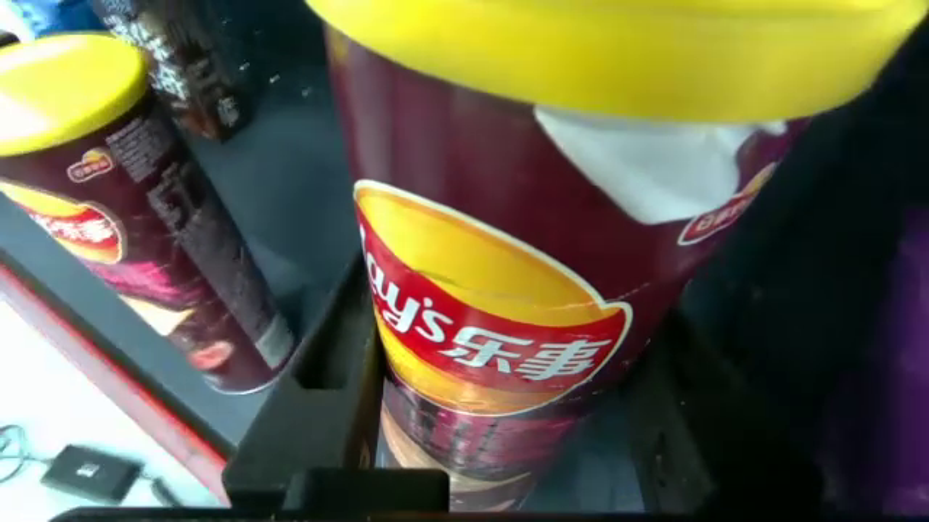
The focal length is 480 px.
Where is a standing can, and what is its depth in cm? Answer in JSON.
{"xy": [131, 218], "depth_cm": 18.8}
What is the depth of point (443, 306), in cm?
6.9
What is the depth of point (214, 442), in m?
0.30
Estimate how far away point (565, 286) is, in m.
0.06
